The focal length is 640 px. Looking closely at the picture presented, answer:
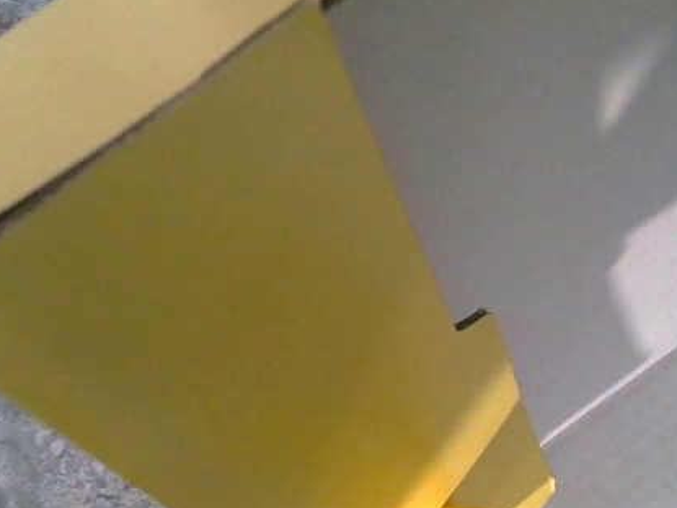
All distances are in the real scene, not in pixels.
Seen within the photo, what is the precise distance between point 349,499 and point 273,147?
4.7cm

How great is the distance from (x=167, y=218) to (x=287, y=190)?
10mm

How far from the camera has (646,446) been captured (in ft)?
0.48

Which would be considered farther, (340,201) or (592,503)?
(592,503)

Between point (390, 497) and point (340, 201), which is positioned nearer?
point (340, 201)

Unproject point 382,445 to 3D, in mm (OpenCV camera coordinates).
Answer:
(5, 23, 76)

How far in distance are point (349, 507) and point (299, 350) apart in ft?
0.09

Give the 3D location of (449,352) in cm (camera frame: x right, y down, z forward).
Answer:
(1.3, 1.2, 7.6)

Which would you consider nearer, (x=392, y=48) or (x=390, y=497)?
(x=392, y=48)

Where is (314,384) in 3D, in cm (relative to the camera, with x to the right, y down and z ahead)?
(-0.3, 1.3, 6.5)

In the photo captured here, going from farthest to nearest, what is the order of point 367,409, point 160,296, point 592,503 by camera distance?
point 592,503, point 367,409, point 160,296

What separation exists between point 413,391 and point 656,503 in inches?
3.92

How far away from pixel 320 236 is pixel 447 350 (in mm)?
27

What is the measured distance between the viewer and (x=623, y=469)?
0.14m

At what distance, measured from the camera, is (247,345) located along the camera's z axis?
0.06 m

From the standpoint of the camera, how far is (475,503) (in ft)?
0.32

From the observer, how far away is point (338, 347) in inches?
2.53

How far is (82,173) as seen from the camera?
44 mm

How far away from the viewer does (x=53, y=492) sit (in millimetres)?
157

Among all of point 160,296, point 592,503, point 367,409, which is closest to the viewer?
point 160,296

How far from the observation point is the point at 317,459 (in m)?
0.07

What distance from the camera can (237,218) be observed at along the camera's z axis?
51 mm
